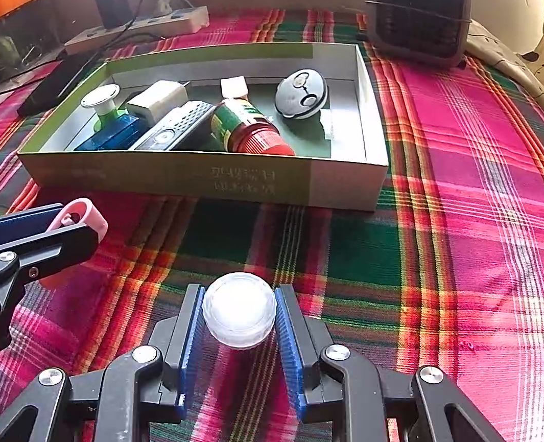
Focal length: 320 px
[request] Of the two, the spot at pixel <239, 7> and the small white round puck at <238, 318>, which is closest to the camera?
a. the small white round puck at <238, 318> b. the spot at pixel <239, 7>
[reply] a.
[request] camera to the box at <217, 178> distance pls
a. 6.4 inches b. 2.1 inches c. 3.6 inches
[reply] a.
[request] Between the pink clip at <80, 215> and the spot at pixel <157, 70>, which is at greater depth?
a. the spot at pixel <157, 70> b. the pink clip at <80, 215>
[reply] a.
